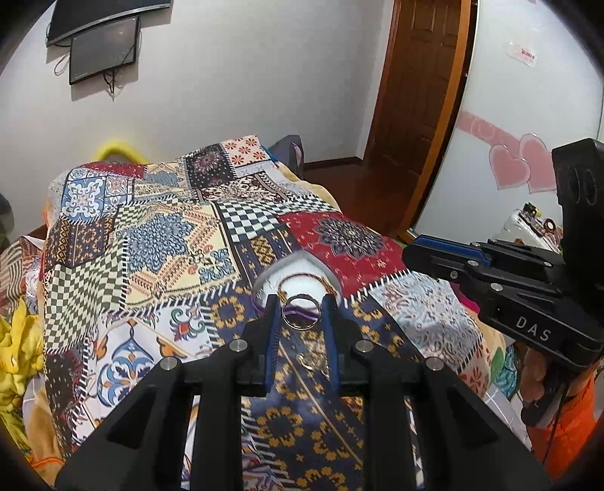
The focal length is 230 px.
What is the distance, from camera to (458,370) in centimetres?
19.3

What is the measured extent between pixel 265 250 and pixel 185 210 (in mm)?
177

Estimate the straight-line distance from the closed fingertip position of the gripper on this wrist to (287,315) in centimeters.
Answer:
11.3

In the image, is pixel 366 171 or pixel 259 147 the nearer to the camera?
pixel 259 147

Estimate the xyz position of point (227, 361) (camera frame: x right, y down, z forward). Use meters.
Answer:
(-0.026, 0.041, 0.070)

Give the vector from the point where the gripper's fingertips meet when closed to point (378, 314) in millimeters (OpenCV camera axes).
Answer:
(89, 48, 120)

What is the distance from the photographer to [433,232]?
1158 mm

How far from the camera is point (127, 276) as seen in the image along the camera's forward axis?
0.266m

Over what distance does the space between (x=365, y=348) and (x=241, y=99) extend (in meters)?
1.533

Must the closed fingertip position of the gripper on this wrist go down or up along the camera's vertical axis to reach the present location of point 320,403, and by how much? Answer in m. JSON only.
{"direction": "down", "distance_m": 0.115}

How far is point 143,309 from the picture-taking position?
23.6cm

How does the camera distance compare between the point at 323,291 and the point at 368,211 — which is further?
the point at 368,211

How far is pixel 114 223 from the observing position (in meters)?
0.372

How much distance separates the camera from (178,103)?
1003mm

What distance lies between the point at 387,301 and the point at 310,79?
1.669 m

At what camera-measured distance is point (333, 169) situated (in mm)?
2066

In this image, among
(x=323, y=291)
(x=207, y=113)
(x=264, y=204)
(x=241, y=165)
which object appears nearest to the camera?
(x=323, y=291)

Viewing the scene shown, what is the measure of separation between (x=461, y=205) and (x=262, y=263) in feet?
3.583

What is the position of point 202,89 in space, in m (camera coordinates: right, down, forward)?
(-0.578, -0.892, 1.032)

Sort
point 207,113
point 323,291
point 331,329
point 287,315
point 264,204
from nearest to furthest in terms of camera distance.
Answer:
point 331,329
point 287,315
point 323,291
point 264,204
point 207,113

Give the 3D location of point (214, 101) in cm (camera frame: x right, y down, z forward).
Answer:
(-52.6, -85.3, 112.7)

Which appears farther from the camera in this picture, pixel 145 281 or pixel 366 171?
pixel 366 171

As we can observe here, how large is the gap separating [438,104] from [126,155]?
2.095m

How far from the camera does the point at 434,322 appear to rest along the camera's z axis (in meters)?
0.239

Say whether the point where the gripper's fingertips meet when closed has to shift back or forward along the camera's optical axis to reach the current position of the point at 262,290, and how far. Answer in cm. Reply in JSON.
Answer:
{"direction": "forward", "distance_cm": 13.0}

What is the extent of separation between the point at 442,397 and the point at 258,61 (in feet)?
5.245

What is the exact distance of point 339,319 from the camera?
9.8cm
